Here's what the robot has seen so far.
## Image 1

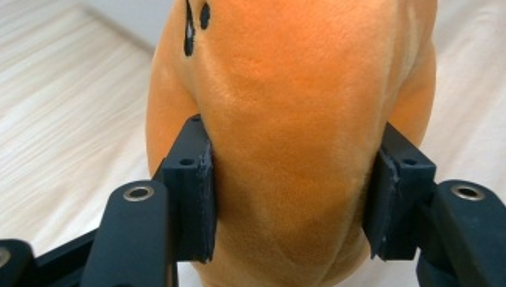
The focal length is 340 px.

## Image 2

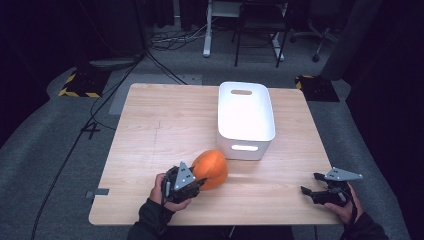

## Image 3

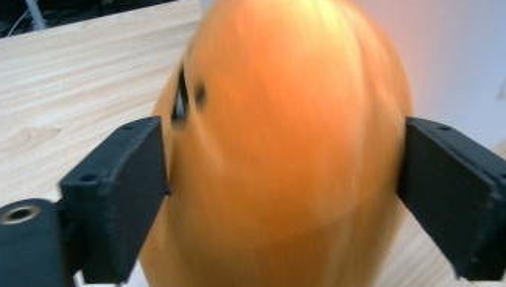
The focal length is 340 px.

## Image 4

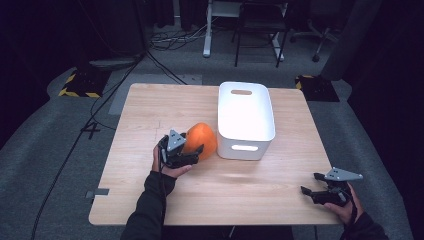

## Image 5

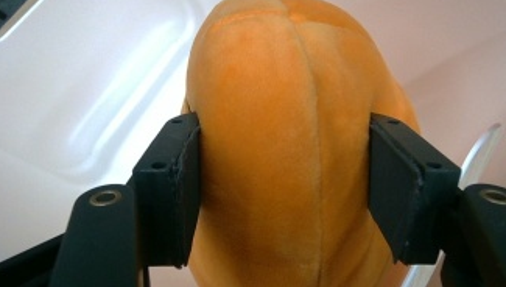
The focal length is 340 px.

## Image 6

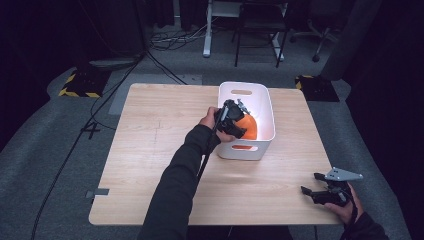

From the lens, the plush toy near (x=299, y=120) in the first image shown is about 78 millimeters away.
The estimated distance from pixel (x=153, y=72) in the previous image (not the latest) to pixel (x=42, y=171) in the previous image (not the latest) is 112 millimeters.
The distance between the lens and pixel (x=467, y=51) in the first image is 246 millimeters.
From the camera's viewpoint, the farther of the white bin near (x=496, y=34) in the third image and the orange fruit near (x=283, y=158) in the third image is the white bin.
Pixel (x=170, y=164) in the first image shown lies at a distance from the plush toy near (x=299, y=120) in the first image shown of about 32 millimeters.
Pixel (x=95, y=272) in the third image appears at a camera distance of 73 millimeters.
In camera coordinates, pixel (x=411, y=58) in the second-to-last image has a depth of 186 millimeters.
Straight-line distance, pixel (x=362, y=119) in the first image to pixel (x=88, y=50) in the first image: 288 millimeters.
